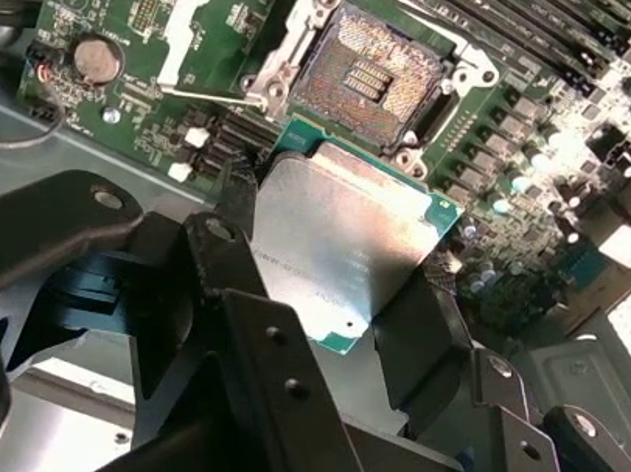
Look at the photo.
Question: depth check: the cpu cover at pixel (198, 0) beyond pixel (597, 183)?
Answer: no

Question: Checking: how far is pixel (586, 47) from my camera right now (millimeters)?
Answer: 279

Question: What's the distance from my viewpoint to pixel (255, 210) (millimeters)?
Answer: 139

Question: Order pixel (44, 342) and pixel (425, 340) by distance to the camera: which is closest?
Answer: pixel (44, 342)

Question: What is the distance between the camera and pixel (266, 188) (millimeters)?
Answer: 136

Question: Depth of pixel (108, 350) from the viewer (millimeters)?
Answer: 199

Question: Can you measure pixel (586, 47) to the cpu cover at pixel (198, 0) (millimeters)?
Answer: 170

